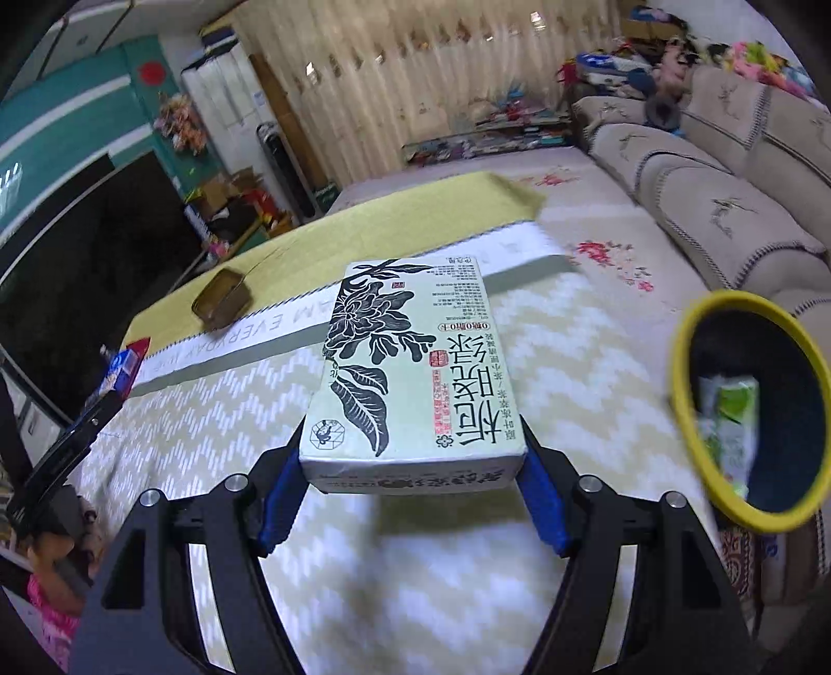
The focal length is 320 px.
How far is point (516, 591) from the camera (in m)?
0.10
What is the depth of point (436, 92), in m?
2.03
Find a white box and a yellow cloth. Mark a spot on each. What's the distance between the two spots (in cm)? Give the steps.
White box: pixel (414, 406), depth ≈ 10.4 cm
Yellow cloth: pixel (414, 221), depth ≈ 31.3 cm
Gap in the image plane ≈ 14.4 cm
Depth gap = 31.3 - 10.4 = 20.9 cm
Distance = √(gap in the image plane² + depth gap²) = √(14.4² + 20.9²) = 25.4 cm
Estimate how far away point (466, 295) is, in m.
0.14
